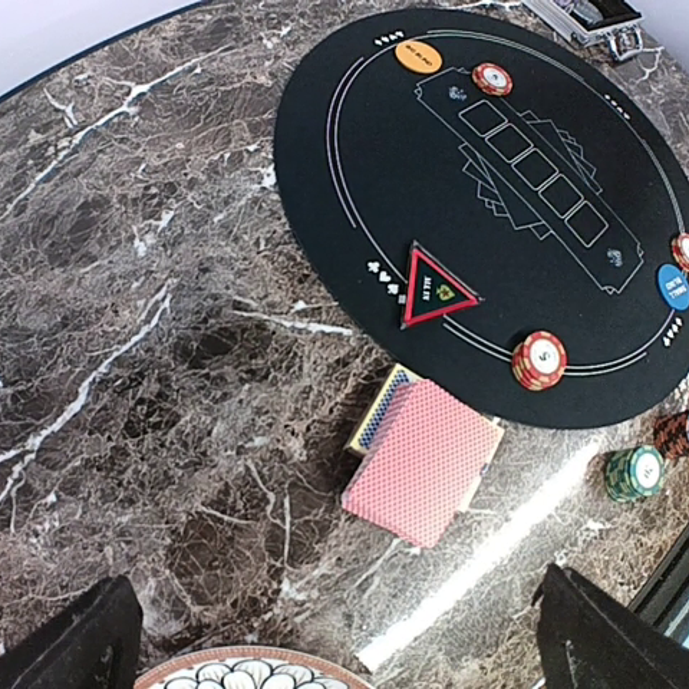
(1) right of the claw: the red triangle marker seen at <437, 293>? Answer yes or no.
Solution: Yes
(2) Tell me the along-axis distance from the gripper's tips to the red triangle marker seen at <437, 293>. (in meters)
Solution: 0.283
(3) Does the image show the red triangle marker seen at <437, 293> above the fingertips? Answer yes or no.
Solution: Yes
